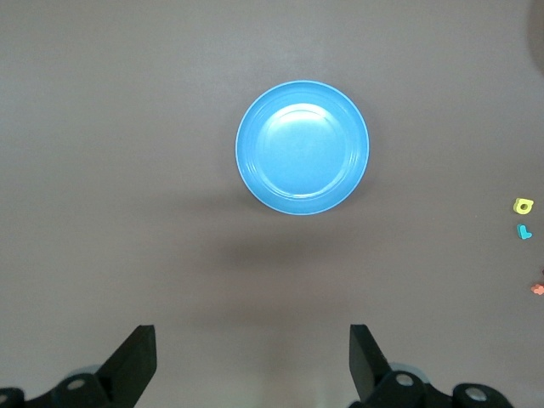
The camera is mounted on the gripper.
Question: Please give the horizontal and the vertical move that line up the jaws with the blue plate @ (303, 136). [millimeters]
Answer: 53 to the right, 140 up

Question: tcp to the blue plate along the approach axis, how far
[millimeters] Digits only.
Answer: 351

